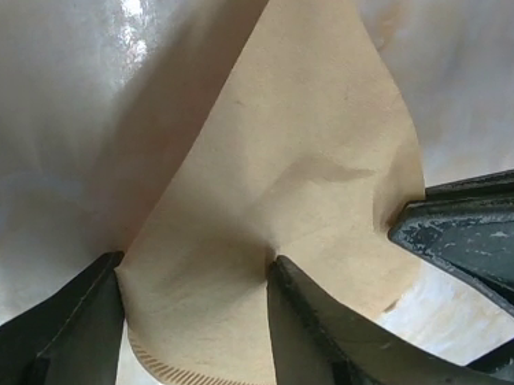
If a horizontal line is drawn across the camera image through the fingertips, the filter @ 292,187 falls above it.
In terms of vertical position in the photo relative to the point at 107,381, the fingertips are further up.
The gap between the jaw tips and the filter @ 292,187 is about 41 mm.
